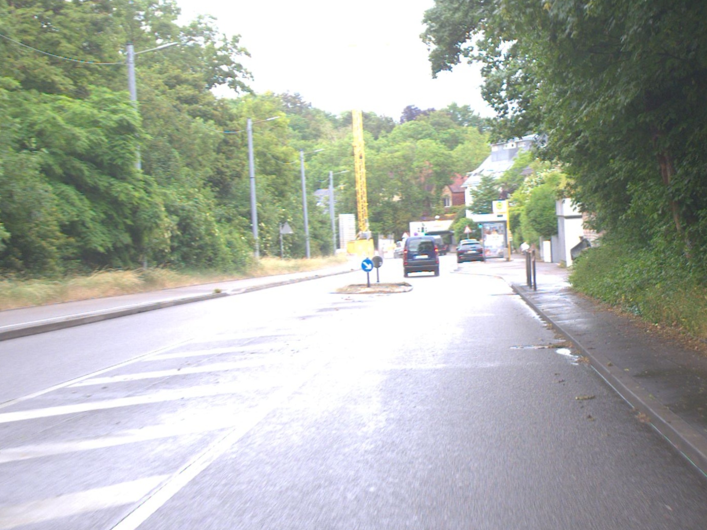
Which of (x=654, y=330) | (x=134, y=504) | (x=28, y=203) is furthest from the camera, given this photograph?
(x=28, y=203)

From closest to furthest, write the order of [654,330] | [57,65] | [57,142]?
1. [654,330]
2. [57,142]
3. [57,65]

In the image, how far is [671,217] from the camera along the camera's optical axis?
3278cm

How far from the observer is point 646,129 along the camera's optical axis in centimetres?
2883

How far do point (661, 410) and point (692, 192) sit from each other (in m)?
14.2

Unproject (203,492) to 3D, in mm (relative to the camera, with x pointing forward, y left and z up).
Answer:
(10837, 921, -1391)

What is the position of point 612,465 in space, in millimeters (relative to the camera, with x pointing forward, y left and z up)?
(12173, -1790, -1376)

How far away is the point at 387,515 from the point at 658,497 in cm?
180

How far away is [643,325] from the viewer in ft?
89.9

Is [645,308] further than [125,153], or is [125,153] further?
[125,153]

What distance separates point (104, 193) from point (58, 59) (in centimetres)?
1421

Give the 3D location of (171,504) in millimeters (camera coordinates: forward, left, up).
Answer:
(10285, 1061, -1388)

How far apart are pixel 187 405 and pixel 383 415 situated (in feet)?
6.81

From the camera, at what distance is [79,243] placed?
5321 centimetres

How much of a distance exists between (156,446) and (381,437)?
1.92 metres

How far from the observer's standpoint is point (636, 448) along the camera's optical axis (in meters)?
13.0

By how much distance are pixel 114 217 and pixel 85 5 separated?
1786 cm

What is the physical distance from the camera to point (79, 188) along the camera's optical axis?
54745mm

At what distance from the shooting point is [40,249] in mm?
49028

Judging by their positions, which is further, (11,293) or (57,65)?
(57,65)

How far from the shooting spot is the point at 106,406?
16.4m

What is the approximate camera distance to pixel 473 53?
183 ft

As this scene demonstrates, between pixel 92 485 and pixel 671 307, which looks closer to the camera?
pixel 92 485
